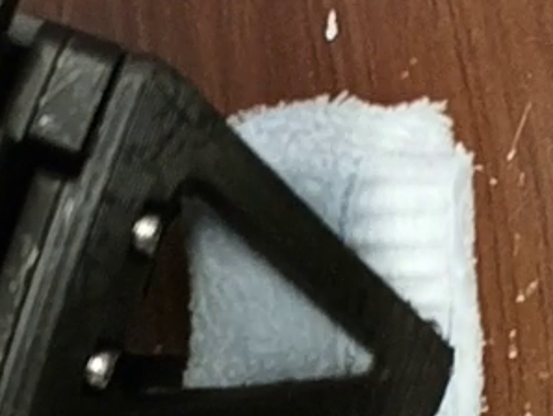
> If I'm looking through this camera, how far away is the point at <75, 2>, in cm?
Somewhere near 22.8 centimetres.
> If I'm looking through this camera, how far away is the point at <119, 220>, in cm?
Somewhere near 8.5 centimetres.
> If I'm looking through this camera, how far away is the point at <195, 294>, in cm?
Somewhere near 11.5 centimetres.
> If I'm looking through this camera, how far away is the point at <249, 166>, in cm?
Somewhere near 9.6 centimetres.
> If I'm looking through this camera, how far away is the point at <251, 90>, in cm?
Somewhere near 18.2 centimetres.
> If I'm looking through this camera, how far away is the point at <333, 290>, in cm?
Somewhere near 10.4 centimetres.
